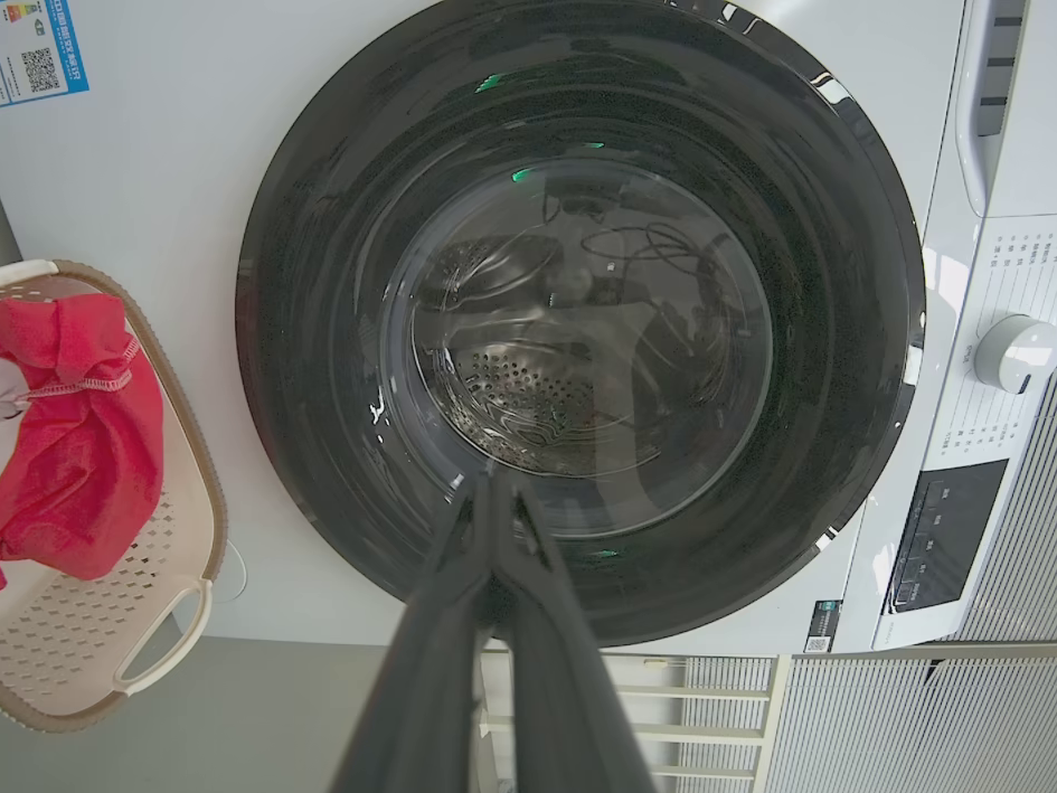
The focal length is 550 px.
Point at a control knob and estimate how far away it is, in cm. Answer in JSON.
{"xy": [1018, 352], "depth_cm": 34.8}
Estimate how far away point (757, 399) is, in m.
0.386
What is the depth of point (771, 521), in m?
0.388
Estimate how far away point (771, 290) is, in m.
0.353
